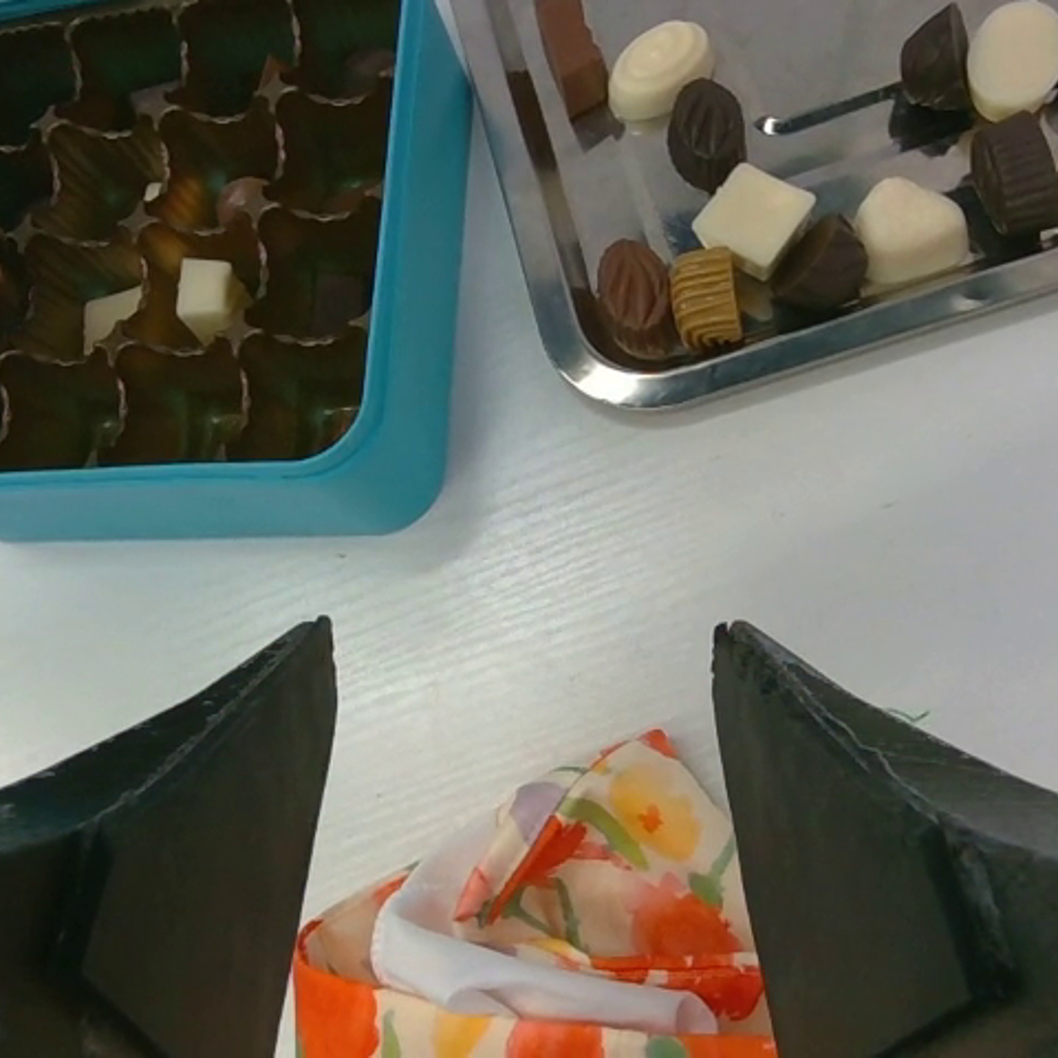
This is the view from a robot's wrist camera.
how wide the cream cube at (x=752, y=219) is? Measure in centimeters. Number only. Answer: 3
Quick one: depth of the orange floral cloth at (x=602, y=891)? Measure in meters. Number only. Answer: 0.25
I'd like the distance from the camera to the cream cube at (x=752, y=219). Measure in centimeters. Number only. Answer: 29
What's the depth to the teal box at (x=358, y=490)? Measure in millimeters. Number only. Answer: 270
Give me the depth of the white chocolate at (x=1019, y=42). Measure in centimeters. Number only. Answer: 28
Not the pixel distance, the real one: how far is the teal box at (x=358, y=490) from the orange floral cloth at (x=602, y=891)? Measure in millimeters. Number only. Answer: 128
